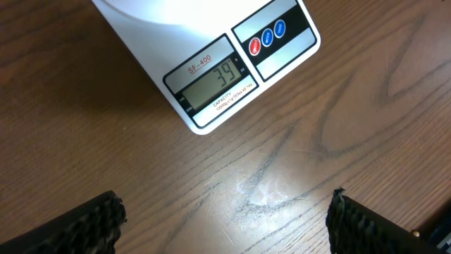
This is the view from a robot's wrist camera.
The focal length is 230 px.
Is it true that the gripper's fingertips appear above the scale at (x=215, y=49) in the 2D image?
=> Nope.
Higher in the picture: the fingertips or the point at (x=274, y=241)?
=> The fingertips.
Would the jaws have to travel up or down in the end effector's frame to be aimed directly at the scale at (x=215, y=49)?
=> up
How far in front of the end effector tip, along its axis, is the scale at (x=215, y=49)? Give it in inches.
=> 5.3
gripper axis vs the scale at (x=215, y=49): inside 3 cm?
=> Nope.
